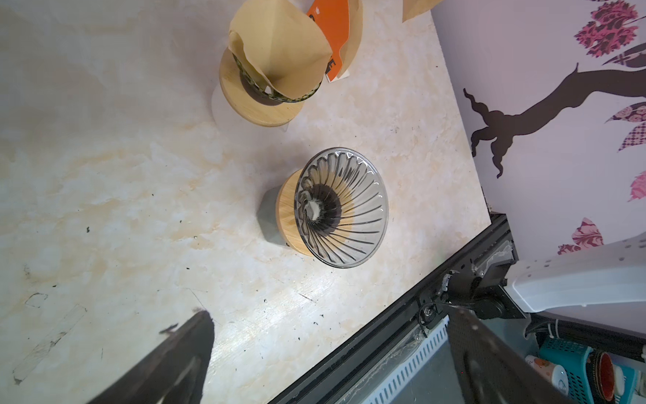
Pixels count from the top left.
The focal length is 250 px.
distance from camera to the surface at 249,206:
0.358 meters
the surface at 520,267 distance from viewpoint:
0.410 meters
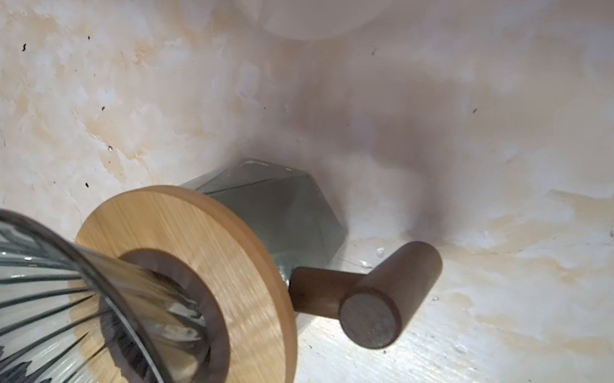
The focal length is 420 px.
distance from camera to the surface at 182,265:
0.136 meters
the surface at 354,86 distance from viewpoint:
0.219 meters
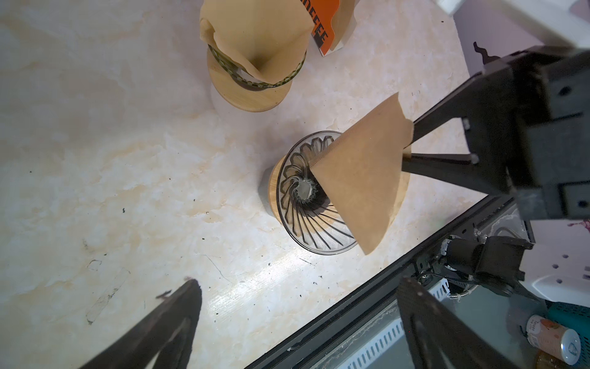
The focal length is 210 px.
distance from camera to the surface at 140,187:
0.283 meters
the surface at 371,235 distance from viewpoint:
0.173 meters
